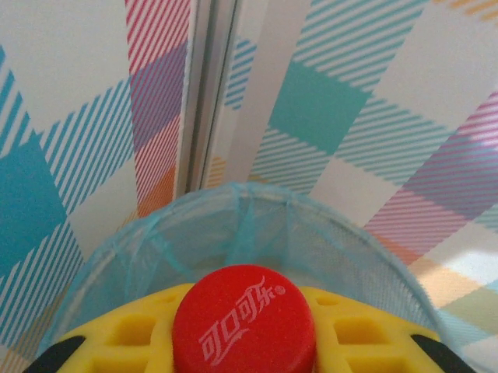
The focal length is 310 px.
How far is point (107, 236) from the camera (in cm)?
33.1
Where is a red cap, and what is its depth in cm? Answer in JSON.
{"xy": [243, 317], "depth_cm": 6.4}
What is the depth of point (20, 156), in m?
0.175
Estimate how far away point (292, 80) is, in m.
0.324
